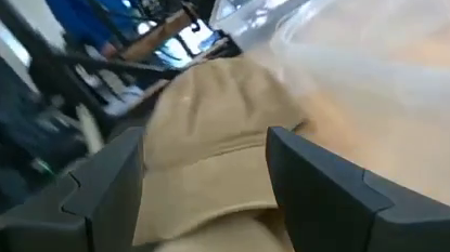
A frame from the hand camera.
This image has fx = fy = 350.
[request] How far is the hat at (225, 100) laterally from where the fingertips are? [cm] Round it. Leave out the unit. Use signs: + is right.
[reply] 4
[request] How long is a straight line from the fingertips to the tan brim at (219, 186)? [cm] Round it. Leave out the unit.
[reply] 21
[request] Depth reading at the hat at (225, 100)? [cm] Round it. Leave out the unit.
[reply] 38
